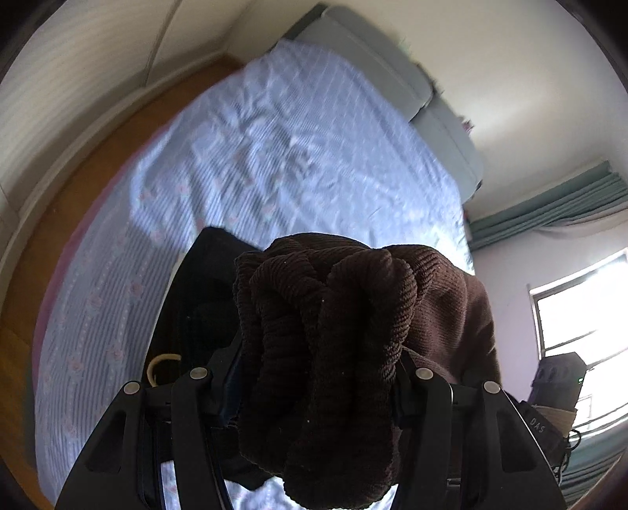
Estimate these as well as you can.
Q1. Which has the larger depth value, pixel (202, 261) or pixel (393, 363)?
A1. pixel (202, 261)

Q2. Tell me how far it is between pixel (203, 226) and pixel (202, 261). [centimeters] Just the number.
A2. 11.4

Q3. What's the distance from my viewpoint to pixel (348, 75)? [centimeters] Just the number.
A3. 92.4

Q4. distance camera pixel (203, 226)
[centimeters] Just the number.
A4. 34.6

